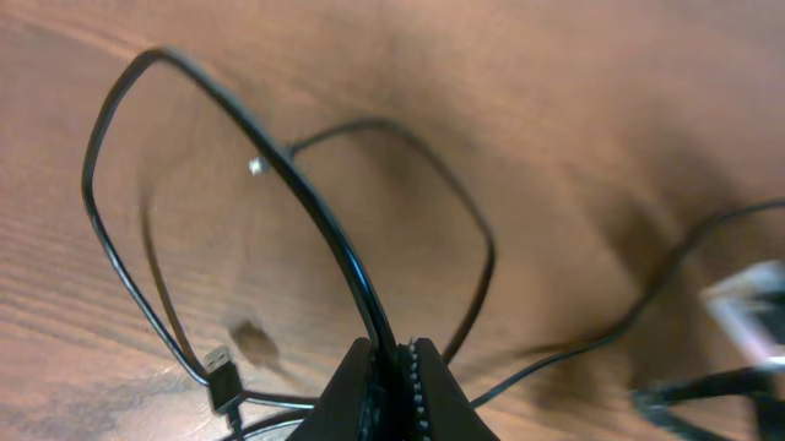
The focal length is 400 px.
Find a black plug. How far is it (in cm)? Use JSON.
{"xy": [225, 384], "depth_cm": 22.5}
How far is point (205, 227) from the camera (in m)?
0.244
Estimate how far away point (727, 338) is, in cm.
29.0
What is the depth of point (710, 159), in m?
0.328
